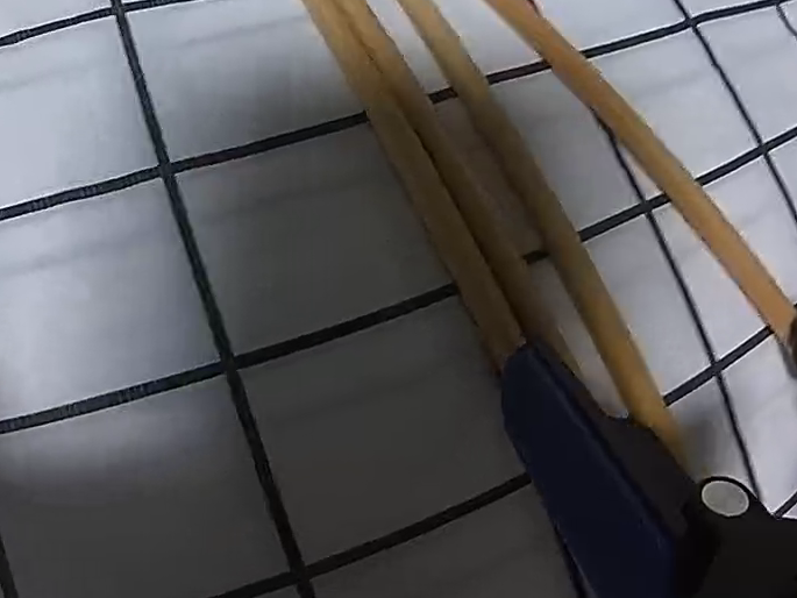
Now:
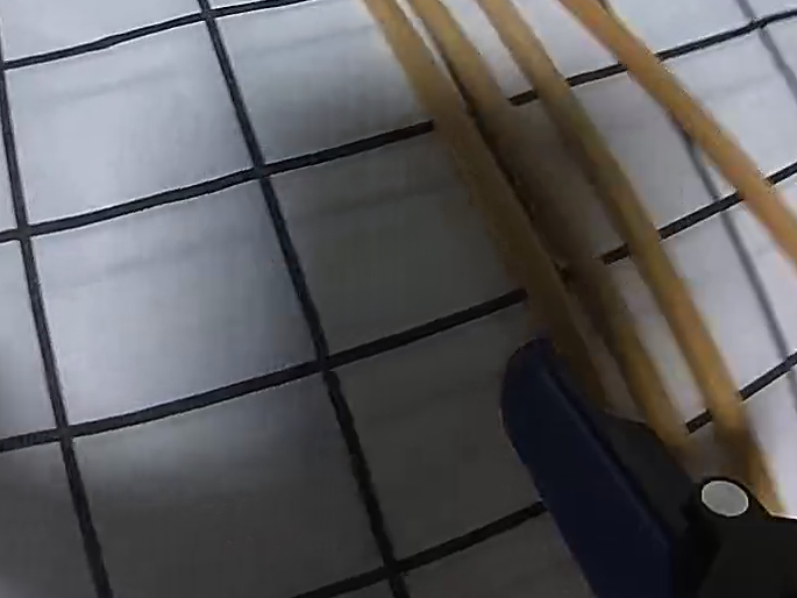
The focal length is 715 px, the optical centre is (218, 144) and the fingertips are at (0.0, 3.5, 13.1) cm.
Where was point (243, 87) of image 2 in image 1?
[150, 84]
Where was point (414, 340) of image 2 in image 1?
[329, 340]
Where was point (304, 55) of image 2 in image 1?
[209, 52]
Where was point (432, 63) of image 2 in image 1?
[354, 57]
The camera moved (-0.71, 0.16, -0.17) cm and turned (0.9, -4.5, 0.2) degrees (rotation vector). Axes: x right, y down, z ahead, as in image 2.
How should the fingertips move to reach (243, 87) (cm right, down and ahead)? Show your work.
In image 1: (150, 84)
Lens distortion: small
Without the rotation = (150, 84) rotated by (-0.9, 4.5, -0.2) degrees = (206, 96)
Shift in x = 206 − 243 = -37 px
Pixels from centre = 206 − 218 = -12 px
Depth = (focal length × move right − pixels from centre × move ahead) ÷ shift = (715 × (-0.71) − (-12) × (-0.17)) ÷ (-37) = (-507.65 − 2.04) ÷ (-37) = -509.69 ÷ (-37) = 13.8 cm
Right of the camera = (x − centre x) × depth ÷ focal length = (243 − 218) × 13.8 ÷ 715 = 0.5 cm
Down from the camera = (y − centre y) × depth ÷ focal length = (87 − 144) × 13.8 ÷ 715 = -1.1 cm
Offset = (right, down, depth) − fingertips = (0.5, -1.1, 13.8) − (0.0, 3.5, 13.1) = (0.5, -4.6, 0.7) cm
Between the fingers? no
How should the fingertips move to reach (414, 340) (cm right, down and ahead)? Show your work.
In image 1: (329, 340)
Lens distortion: too large to triangulate
Depth ≈ 12.1 cm
Right of the camera ≈ 3.5 cm
Down from the camera ≈ 3.5 cm
Offset = (right, down, depth) − fingertips = (3.5, 3.5, 12.1) − (0.0, 3.5, 13.1) = (3.5, 0.0, -1.0) cm
Between the fingers? maybe
